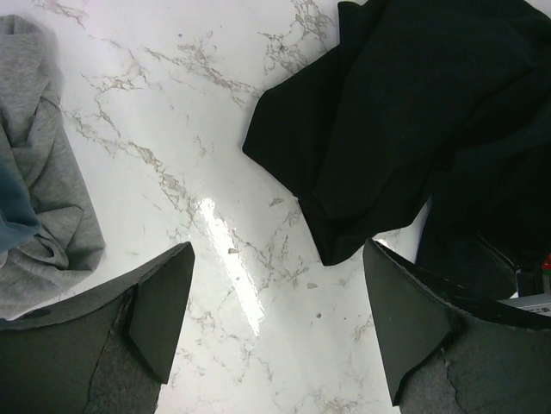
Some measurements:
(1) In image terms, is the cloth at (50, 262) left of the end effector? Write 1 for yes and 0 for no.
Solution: 1
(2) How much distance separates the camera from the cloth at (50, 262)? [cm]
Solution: I'd say 27.4 cm.
